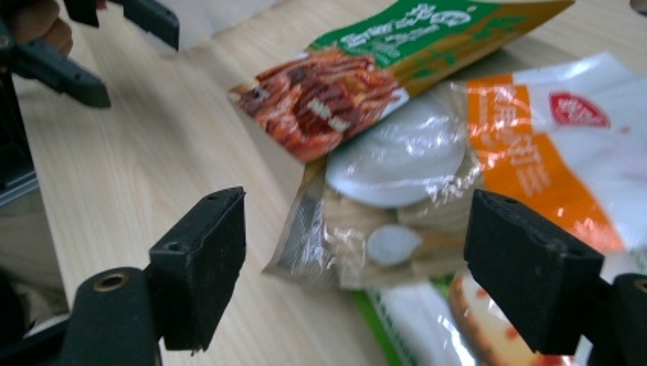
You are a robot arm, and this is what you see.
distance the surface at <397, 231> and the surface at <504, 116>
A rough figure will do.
0.10 meters
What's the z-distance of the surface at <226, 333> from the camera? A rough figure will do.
0.18 meters
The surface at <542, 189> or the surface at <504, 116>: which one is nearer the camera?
the surface at <542, 189>
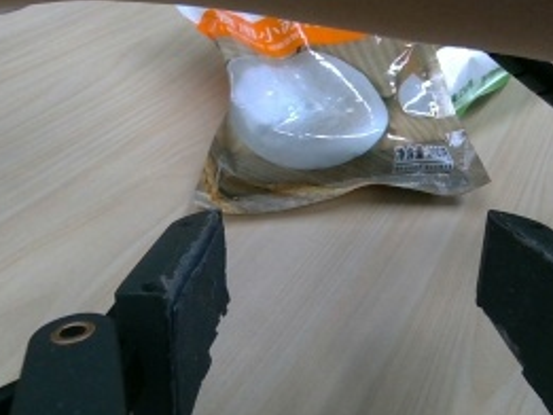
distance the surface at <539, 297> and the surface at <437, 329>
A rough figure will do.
0.12 meters
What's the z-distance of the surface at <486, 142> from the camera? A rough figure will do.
0.28 meters
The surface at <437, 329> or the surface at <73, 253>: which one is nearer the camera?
the surface at <437, 329>
